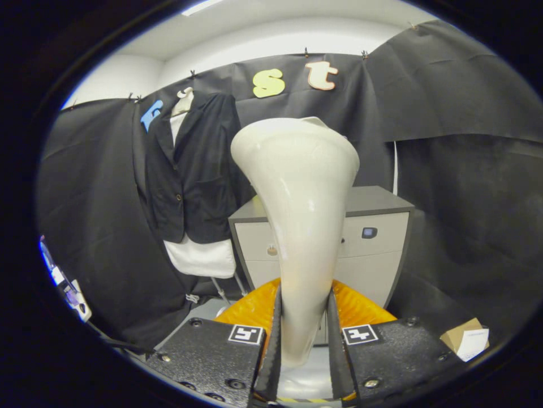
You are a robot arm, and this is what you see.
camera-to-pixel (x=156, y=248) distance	31.1 inches
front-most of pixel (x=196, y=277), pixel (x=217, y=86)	pixel (x=217, y=86)
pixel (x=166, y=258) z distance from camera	32.5 inches
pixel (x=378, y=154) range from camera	28.0 inches
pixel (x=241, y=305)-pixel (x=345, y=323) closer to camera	pixel (x=345, y=323)
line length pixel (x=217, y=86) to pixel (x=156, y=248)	39.2 inches
